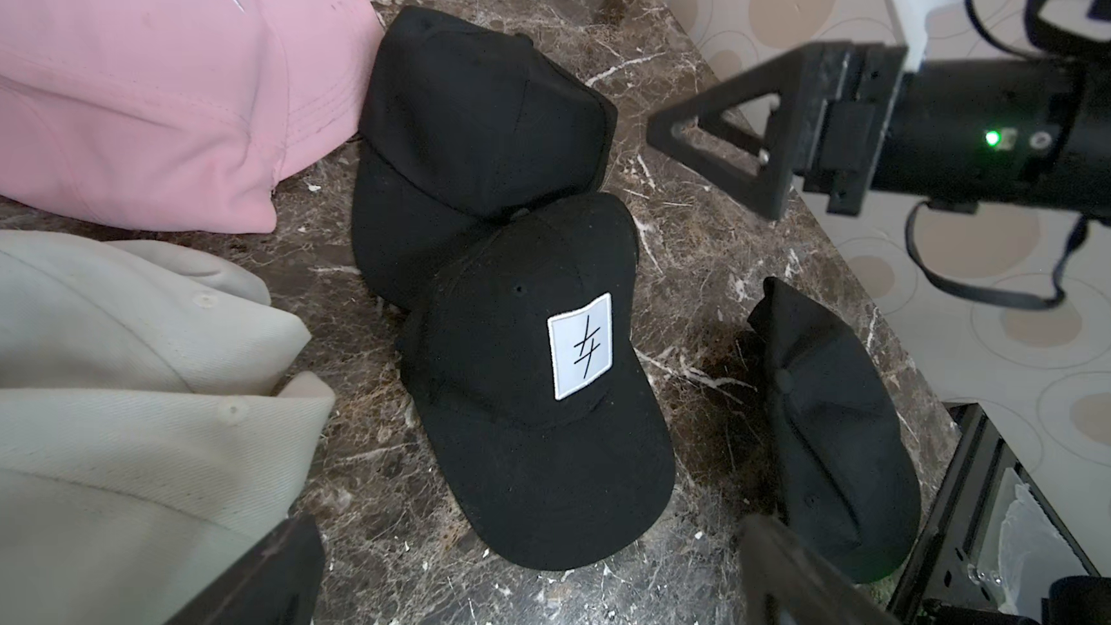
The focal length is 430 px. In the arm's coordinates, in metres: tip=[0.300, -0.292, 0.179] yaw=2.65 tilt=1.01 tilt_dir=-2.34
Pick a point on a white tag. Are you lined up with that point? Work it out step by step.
White tag: at (581, 332)
Spot straight below the gripper: (400, 535)
Error right in the image ≈ 0.080 m
Error up in the image ≈ 0.098 m
Image right, in the arm's axes = (cos(yaw), sin(yaw)) = (cos(2.65), sin(2.65)) = (-0.882, 0.472)
Image up, in the arm's axes = (-sin(yaw), cos(yaw)) = (-0.472, -0.882)
Move = error right * image right + error up * image up = 0.080 * (-0.882, 0.472) + 0.098 * (-0.472, -0.882) = (-0.117, -0.049) m
Target = tip + move = (0.300, -0.292) + (-0.117, -0.049) = (0.183, -0.341) m
Distance to move = sqrt((-0.117)^2 + (-0.049)^2) = 0.127 m
Lined up (within 0.02 m)? 0.127 >= 0.02, so no
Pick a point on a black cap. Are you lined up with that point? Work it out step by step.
Black cap: at (526, 380)
Spot straight below the gripper: (400, 535)
Error right in the image ≈ 0.052 m
Error up in the image ≈ 0.072 m
Image right, in the arm's axes = (cos(yaw), sin(yaw)) = (cos(2.65), sin(2.65)) = (-0.882, 0.472)
Image up, in the arm's axes = (-sin(yaw), cos(yaw)) = (-0.472, -0.882)
Move = error right * image right + error up * image up = 0.052 * (-0.882, 0.472) + 0.072 * (-0.472, -0.882) = (-0.080, -0.039) m
Target = tip + move = (0.300, -0.292) + (-0.080, -0.039) = (0.220, -0.331) m
Distance to move = sqrt((-0.080)^2 + (-0.039)^2) = 0.089 m
Lined up (within 0.02 m)? 0.089 >= 0.02, so no
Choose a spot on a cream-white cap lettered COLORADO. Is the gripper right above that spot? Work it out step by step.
Cream-white cap lettered COLORADO: at (36, 307)
Spot straight below the gripper: (400, 535)
Error right in the image ≈ -0.140 m
Error up in the image ≈ 0.063 m
Image right, in the arm's axes = (cos(yaw), sin(yaw)) = (cos(2.65), sin(2.65)) = (-0.882, 0.472)
Image up, in the arm's axes = (-sin(yaw), cos(yaw)) = (-0.472, -0.882)
Move = error right * image right + error up * image up = -0.140 * (-0.882, 0.472) + 0.063 * (-0.472, -0.882) = (0.094, -0.122) m
Target = tip + move = (0.300, -0.292) + (0.094, -0.122) = (0.394, -0.414) m
Distance to move = sqrt(0.094^2 + (-0.122)^2) = 0.154 m
Lined up (within 0.02 m)? 0.154 >= 0.02, so no
